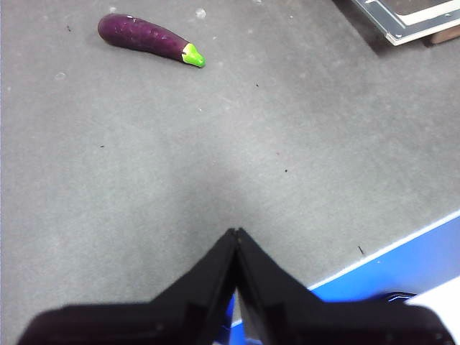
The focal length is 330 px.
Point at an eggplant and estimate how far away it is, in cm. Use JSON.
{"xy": [149, 37], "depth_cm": 44.8}
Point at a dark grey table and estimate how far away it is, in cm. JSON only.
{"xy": [144, 159], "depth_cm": 39.8}
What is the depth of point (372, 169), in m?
0.37
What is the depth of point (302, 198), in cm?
35.9
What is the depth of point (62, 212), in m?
0.37
